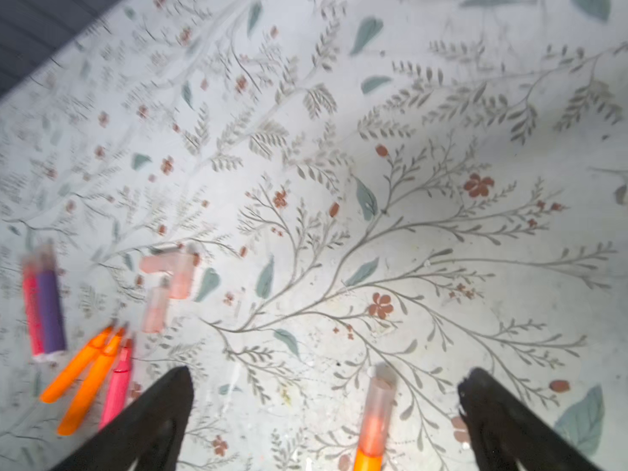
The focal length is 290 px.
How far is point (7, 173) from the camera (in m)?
0.441
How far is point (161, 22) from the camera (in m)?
0.324
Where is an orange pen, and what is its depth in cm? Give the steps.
Location: (85, 396)
Edge pixels: (63, 435), (123, 327)
Apparent span = sqrt((123 - 63)^2 + (435 - 327)^2) = 124 px
Physical span ≈ 11.8 cm
Depth = focal length * physical span / apparent span = 290 * 11.8 / 124 = 27.6 cm
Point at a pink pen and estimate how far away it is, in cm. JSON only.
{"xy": [119, 380], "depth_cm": 25.9}
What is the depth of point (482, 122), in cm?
17.2
